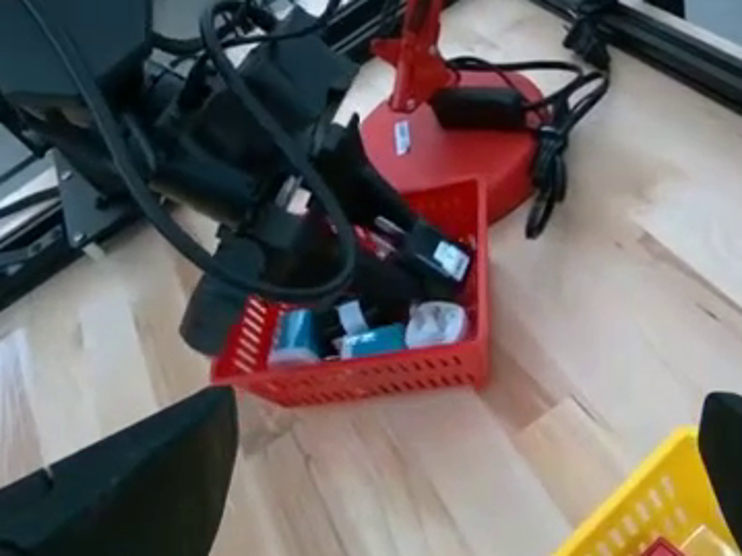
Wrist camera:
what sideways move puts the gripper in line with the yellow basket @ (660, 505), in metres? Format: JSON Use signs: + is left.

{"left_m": -0.084}

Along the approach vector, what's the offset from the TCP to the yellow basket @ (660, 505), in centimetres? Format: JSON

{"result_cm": 11.5}

